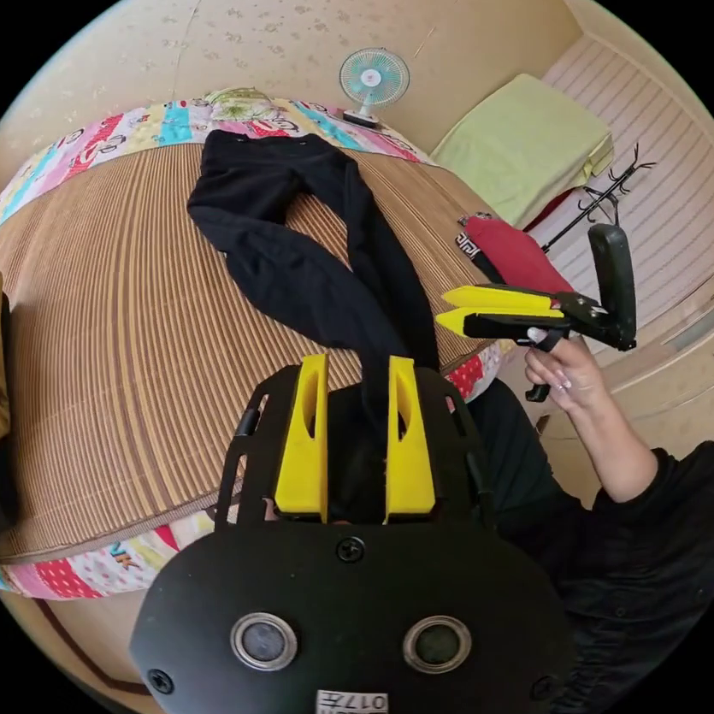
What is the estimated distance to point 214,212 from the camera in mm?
297

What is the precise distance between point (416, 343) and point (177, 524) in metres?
0.37

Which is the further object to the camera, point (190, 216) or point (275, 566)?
point (190, 216)

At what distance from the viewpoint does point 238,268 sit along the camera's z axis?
0.29 metres

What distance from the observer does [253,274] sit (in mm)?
290

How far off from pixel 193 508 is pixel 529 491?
50.2 cm

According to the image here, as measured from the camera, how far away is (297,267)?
30.7 cm

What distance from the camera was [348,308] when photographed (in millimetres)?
299

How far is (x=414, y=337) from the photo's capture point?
352 millimetres

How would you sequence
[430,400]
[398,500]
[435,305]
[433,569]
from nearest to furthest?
[433,569], [398,500], [430,400], [435,305]

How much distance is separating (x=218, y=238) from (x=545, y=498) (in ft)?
2.28

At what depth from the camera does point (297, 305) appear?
11.60 inches

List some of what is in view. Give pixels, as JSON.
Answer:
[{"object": "small fan", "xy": [374, 79]}]

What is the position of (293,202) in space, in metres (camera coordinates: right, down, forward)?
(-0.123, -0.297, 0.402)

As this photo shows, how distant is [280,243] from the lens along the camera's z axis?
0.999 feet

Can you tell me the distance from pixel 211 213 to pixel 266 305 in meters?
0.20

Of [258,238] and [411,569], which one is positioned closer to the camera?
[411,569]

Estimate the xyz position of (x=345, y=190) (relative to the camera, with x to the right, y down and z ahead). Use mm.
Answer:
(-27, -348, 436)
